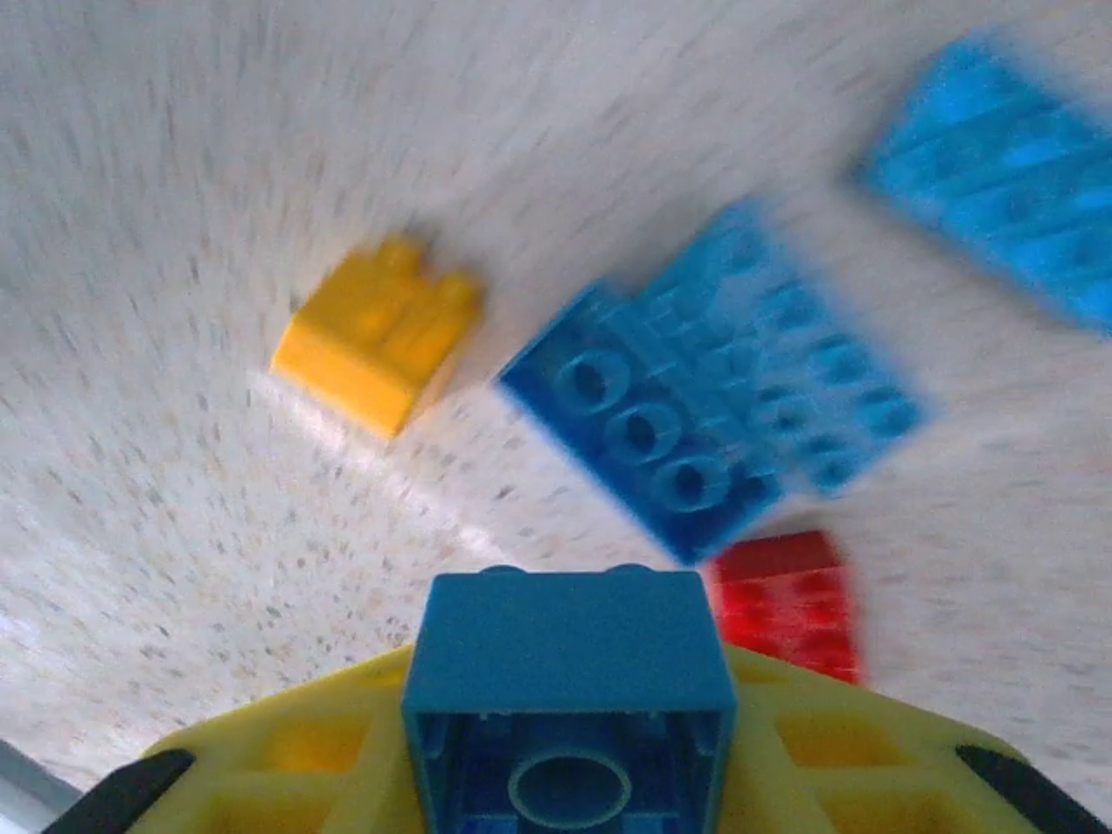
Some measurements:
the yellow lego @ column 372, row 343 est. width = 33 mm
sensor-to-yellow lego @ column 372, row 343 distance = 145 mm
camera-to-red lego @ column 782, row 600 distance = 161 mm
